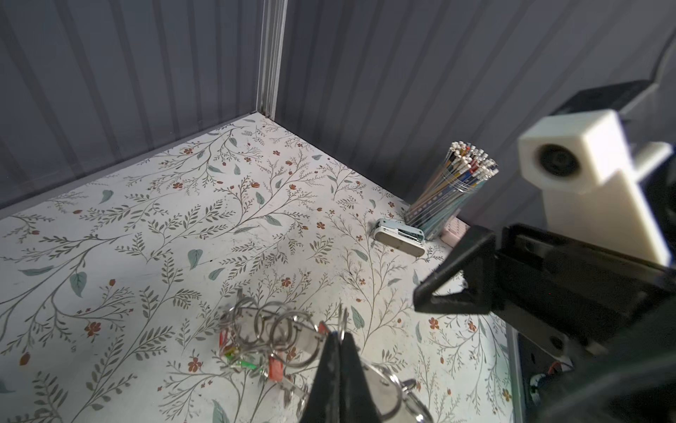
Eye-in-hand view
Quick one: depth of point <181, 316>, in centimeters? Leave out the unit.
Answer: 29.1
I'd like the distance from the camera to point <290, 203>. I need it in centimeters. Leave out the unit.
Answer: 46.6
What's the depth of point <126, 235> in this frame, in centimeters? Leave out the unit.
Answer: 33.1
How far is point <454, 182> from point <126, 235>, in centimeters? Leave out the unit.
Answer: 52.0
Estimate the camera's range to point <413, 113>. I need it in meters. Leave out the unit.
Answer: 0.526
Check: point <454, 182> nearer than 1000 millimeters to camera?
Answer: yes
